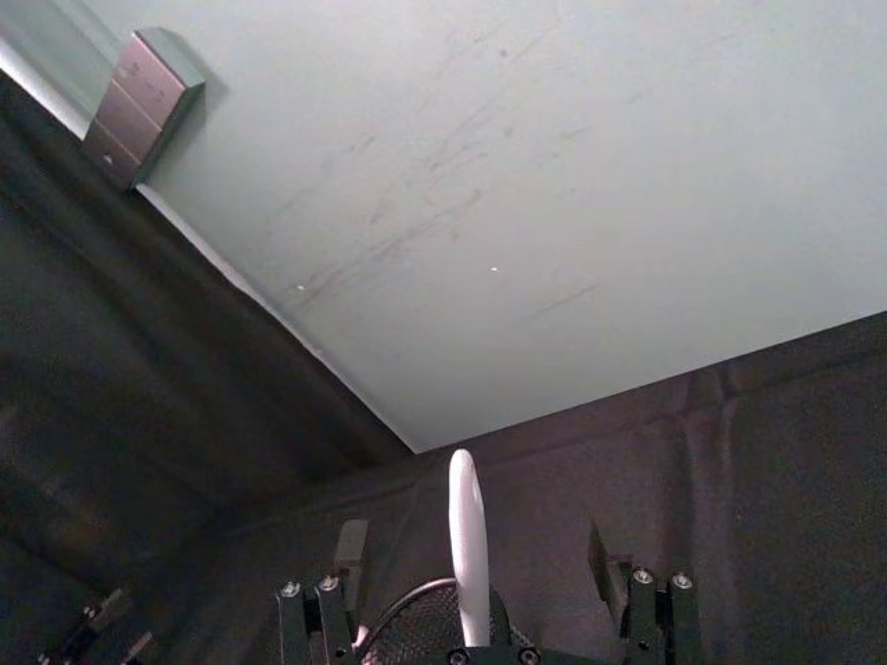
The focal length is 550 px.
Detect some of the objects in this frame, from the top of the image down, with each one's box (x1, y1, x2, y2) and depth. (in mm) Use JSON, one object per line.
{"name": "black curtain", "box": [0, 73, 409, 615], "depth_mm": 916}
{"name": "black curtain", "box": [98, 314, 887, 665], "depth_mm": 297}
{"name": "white plastic handle", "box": [449, 449, 491, 647], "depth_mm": 154}
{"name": "black mesh strainer", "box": [356, 578, 531, 665], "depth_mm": 250}

